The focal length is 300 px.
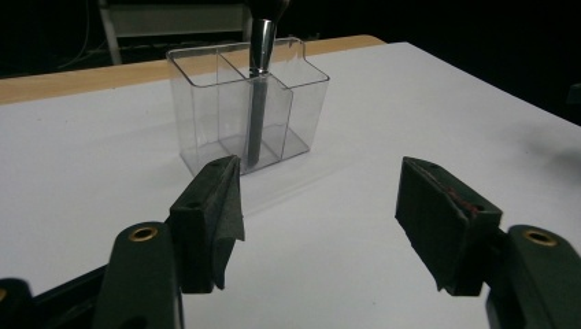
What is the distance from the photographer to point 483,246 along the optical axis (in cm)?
7.2

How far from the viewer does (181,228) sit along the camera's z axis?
7.1cm

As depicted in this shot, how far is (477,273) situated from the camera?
7.4cm
